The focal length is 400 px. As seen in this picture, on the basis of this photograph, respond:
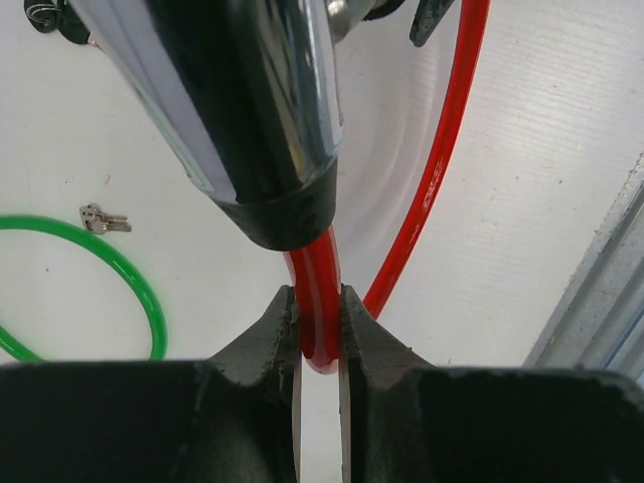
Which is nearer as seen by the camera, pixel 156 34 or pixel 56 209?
pixel 156 34

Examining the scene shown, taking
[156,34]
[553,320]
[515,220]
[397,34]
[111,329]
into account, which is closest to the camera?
[156,34]

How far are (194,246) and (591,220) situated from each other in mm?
304

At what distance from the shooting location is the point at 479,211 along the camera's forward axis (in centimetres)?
28.7

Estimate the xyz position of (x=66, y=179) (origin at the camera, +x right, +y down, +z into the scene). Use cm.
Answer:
(-21.3, -5.5, 32.5)

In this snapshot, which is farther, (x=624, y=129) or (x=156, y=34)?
(x=624, y=129)

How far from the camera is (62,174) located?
324mm

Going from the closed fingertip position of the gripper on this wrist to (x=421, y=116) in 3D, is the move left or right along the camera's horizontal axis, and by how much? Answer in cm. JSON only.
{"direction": "right", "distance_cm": 6.7}

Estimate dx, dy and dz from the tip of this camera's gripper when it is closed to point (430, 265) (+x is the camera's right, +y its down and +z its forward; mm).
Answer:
(84, -3, 158)

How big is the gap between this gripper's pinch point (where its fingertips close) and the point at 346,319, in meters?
0.040

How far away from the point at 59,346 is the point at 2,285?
0.080m

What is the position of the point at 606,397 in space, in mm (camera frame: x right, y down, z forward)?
(23, 12, 32)

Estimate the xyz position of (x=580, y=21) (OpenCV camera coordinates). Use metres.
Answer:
(0.155, -0.135, 0.235)

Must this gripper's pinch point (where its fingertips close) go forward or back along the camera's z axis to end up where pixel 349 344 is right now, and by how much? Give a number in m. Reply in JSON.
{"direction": "back", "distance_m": 0.055}

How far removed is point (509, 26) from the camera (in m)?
0.241

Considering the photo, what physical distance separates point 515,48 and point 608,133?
0.083m

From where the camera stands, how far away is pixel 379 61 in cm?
25.9

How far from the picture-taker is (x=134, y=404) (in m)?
0.032

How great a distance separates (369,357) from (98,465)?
2.26 inches

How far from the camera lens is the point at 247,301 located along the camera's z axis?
34.6 cm

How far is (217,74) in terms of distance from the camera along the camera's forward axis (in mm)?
42

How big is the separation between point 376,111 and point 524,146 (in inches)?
4.06

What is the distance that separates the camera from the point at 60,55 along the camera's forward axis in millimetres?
288

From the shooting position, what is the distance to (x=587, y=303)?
0.305m

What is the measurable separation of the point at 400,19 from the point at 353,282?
19.1 centimetres

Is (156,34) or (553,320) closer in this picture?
(156,34)

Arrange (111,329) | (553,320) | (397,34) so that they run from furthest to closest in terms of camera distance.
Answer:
(111,329), (553,320), (397,34)
